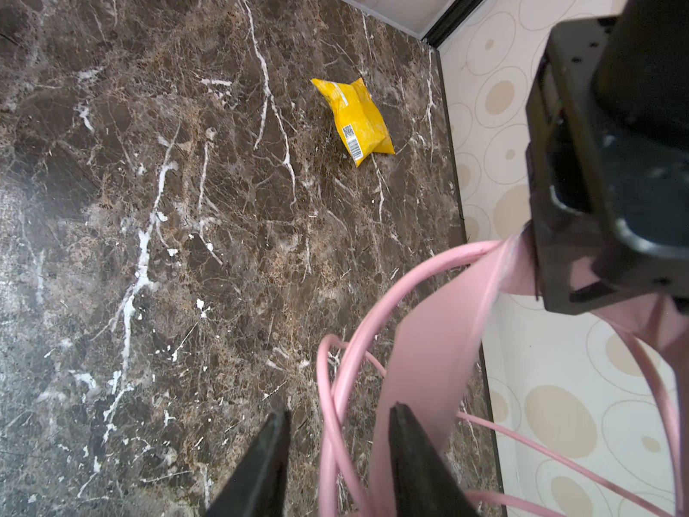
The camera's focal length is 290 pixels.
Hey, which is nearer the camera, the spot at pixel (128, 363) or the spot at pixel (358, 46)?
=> The spot at pixel (128, 363).
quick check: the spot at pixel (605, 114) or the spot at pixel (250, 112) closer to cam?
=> The spot at pixel (605, 114).
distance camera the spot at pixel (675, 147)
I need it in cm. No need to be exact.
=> 7 centimeters.
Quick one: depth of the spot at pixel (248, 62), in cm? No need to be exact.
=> 41 centimeters.
